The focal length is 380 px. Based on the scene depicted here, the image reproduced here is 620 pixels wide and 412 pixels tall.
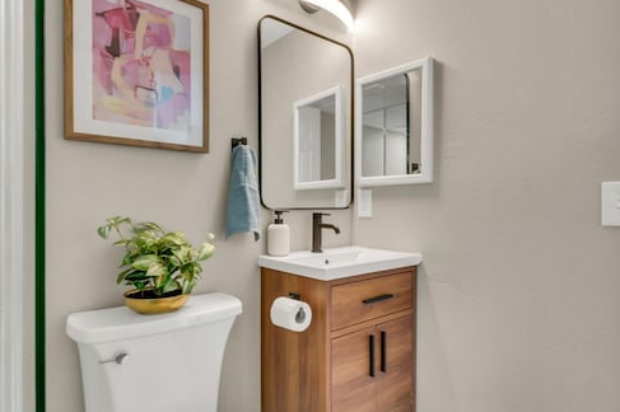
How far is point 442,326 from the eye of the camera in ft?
5.09

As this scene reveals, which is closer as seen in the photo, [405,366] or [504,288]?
[504,288]

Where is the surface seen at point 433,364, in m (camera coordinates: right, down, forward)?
(0.53, 0.68, 1.58)

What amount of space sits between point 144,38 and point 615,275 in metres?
1.70

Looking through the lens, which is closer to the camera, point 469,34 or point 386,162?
point 469,34

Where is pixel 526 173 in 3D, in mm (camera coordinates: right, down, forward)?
(765, -114, 1284)

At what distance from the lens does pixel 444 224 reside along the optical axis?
60.7 inches

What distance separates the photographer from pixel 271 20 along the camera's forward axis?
5.45 feet

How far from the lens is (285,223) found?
5.71ft

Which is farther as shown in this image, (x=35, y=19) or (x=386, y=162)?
(x=386, y=162)

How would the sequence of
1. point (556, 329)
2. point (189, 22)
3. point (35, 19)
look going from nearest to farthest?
point (35, 19), point (556, 329), point (189, 22)

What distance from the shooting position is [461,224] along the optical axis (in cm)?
148

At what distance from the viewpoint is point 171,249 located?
123 cm

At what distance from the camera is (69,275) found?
123 centimetres

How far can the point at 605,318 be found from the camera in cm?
110

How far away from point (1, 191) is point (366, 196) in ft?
4.72

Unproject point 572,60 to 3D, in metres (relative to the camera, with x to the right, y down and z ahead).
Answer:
(0.85, -0.47, 1.17)

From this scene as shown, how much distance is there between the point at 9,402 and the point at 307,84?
1.49 m

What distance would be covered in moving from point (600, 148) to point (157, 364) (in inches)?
59.0

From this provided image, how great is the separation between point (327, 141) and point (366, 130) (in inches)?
7.9

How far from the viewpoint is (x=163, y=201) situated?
1400mm

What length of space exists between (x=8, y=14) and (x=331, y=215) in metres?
1.40

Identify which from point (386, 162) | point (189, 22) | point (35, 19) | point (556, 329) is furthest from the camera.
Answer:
point (386, 162)
